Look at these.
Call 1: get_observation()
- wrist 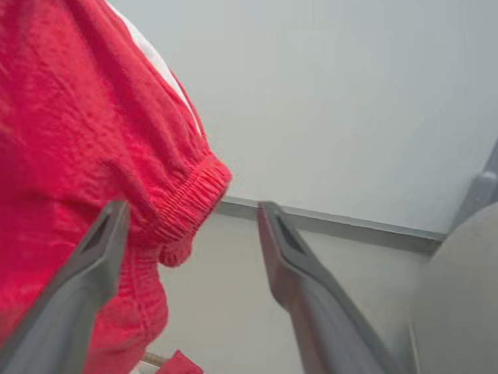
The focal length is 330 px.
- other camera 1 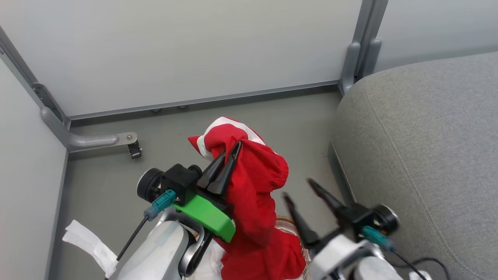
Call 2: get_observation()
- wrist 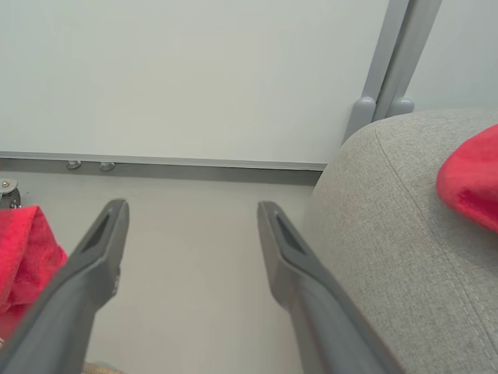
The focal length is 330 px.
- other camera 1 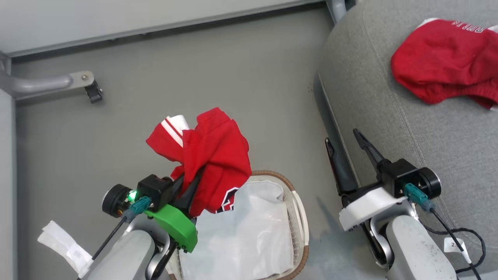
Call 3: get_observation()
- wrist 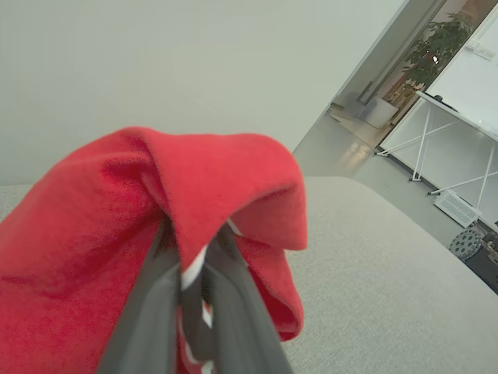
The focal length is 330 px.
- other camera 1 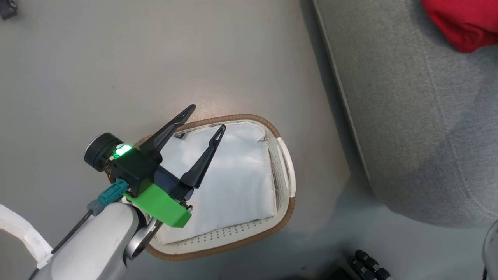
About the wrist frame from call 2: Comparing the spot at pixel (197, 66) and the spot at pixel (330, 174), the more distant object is the spot at pixel (197, 66).
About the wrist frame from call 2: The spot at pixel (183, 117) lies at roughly 675mm from the camera.
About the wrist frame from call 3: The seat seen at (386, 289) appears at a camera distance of 496mm.
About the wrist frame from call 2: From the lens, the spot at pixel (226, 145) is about 723mm away.
